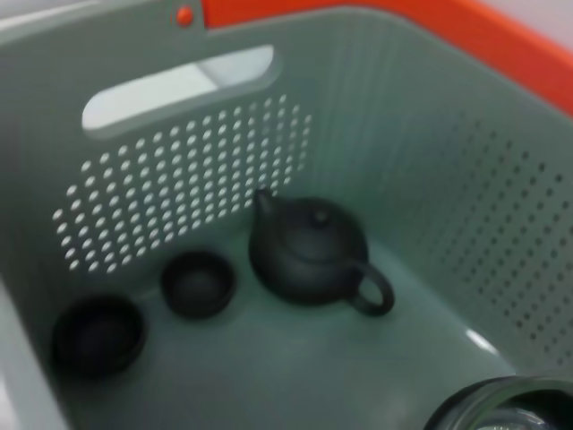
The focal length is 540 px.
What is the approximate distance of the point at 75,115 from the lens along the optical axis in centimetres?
25.4

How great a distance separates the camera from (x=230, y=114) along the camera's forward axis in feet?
1.036

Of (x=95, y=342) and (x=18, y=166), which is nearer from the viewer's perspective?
(x=18, y=166)

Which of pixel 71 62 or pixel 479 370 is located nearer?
pixel 71 62

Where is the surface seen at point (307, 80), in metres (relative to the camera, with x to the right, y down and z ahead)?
(0.010, -0.084, 0.331)

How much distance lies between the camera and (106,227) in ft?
1.026

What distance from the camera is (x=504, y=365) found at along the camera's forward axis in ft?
1.156

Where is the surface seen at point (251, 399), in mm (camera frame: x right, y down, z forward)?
(-24, 106, 319)

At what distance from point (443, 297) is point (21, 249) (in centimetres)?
26.5

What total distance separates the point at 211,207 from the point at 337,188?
0.098 m

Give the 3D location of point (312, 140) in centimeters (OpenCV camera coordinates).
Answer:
(1.5, -5.3, 37.1)

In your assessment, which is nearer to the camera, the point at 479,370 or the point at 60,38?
the point at 60,38

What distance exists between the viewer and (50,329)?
31.4 centimetres

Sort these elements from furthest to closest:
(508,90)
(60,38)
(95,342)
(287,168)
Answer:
(287,168), (95,342), (508,90), (60,38)

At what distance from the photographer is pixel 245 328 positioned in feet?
1.143

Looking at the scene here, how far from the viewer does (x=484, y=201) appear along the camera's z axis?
31.7cm

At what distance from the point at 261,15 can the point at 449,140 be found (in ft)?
0.418

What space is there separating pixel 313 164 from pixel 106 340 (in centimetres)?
18.0

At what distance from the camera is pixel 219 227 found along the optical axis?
37.8 cm

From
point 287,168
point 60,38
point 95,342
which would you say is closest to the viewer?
point 60,38

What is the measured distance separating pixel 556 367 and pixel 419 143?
15.8 centimetres

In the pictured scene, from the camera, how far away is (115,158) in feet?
0.940

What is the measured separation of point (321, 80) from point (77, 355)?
218mm
